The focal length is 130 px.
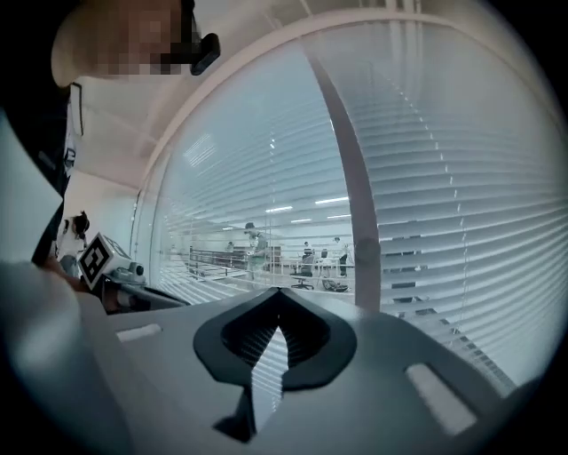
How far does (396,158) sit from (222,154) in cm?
49.8

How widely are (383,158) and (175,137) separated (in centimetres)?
148.7

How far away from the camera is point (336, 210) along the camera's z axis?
220mm

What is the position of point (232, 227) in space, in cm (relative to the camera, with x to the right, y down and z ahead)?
(-13.9, 0.6, 34.5)

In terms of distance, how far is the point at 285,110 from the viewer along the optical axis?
0.322m

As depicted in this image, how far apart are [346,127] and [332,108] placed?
0.249 ft

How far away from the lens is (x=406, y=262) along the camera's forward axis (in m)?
0.152

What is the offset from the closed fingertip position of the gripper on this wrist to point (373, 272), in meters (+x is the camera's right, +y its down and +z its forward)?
(0.127, 0.011, 0.051)

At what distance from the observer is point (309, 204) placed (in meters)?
0.248

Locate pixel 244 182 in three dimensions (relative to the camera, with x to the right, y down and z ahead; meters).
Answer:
(-0.107, -0.113, 0.346)

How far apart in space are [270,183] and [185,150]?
719 millimetres

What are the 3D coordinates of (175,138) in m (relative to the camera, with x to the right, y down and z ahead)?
(-0.950, -0.756, 0.863)

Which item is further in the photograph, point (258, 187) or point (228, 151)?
point (228, 151)

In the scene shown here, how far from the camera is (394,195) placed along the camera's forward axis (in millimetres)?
173

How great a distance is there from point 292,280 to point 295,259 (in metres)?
0.040

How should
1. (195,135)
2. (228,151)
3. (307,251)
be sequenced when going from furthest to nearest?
(195,135) → (228,151) → (307,251)

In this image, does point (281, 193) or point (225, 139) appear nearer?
point (281, 193)

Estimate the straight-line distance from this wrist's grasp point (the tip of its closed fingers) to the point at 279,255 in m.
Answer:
0.161

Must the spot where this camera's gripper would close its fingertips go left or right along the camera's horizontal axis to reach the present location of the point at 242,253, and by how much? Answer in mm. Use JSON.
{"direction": "left", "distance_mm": 93}

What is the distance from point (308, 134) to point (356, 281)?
1.005 feet

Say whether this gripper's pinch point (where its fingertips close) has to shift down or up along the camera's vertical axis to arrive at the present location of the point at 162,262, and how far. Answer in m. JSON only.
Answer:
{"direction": "down", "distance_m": 0.140}

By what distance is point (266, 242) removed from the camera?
286 millimetres

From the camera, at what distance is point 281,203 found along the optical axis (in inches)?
11.01

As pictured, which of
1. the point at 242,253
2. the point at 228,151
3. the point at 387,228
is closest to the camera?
the point at 387,228

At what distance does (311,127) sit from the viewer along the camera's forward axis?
0.270 meters

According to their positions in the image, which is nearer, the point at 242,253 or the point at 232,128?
the point at 242,253

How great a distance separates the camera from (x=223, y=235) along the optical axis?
358 mm
